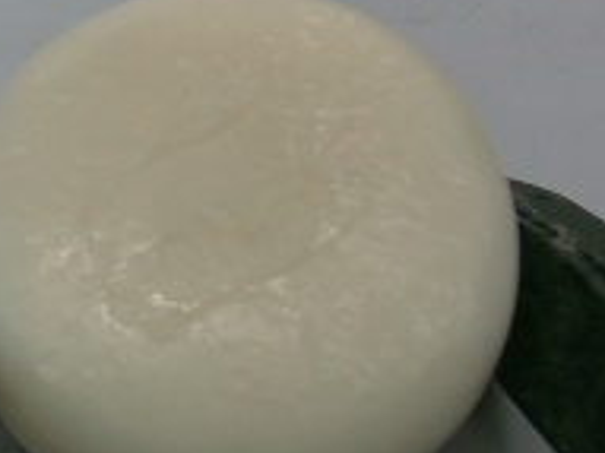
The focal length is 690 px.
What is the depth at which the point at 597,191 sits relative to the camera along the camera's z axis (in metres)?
0.12

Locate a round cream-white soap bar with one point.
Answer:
(229,255)

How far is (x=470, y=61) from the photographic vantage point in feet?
0.42

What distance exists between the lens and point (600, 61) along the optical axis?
13.2cm

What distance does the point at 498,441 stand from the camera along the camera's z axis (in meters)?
0.10

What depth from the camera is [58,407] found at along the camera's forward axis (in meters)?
0.06

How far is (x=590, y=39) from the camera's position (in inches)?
5.25

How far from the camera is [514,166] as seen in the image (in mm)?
121

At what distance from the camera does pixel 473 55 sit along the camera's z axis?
0.421ft
